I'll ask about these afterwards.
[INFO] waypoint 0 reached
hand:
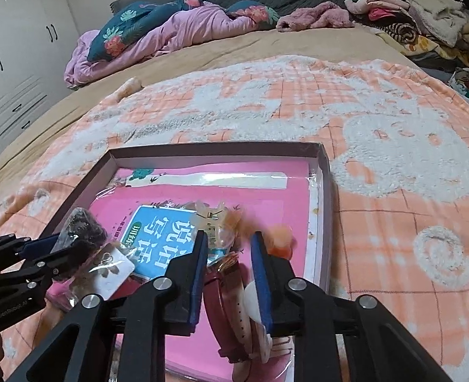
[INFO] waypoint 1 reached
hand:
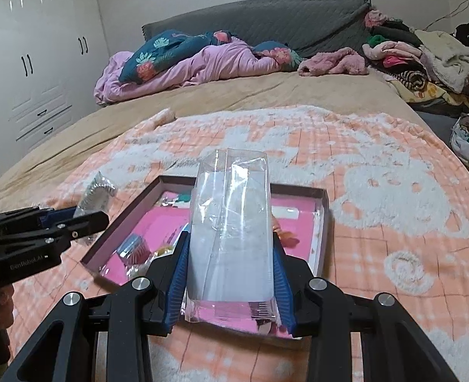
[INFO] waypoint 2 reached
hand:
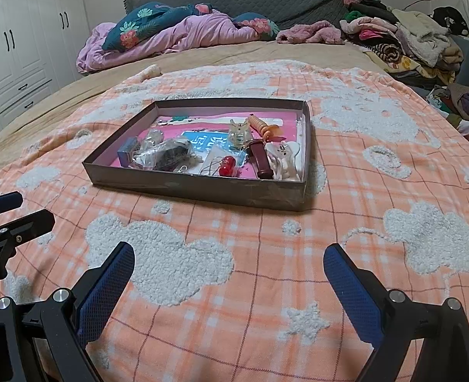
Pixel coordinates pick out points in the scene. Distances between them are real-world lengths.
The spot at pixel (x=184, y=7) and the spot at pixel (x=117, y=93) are 1245 mm apart.
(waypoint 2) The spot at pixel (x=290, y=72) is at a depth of 671 mm.
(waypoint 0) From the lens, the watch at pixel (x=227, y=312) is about 139 mm away.
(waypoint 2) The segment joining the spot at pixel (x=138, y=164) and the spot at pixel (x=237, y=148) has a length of 143 mm.
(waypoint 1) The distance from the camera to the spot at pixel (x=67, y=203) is 447 mm.
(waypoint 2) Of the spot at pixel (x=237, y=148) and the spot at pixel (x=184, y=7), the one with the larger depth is the spot at pixel (x=184, y=7).
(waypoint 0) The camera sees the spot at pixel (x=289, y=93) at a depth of 423 mm.
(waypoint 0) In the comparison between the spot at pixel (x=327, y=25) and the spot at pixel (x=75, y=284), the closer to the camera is the spot at pixel (x=75, y=284).
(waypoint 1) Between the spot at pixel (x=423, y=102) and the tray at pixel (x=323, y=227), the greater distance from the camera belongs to the spot at pixel (x=423, y=102).
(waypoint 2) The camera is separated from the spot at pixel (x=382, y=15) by 1089 mm.
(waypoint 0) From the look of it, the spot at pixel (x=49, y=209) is 306 mm from the camera.
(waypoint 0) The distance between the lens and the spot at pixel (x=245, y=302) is 136 mm.
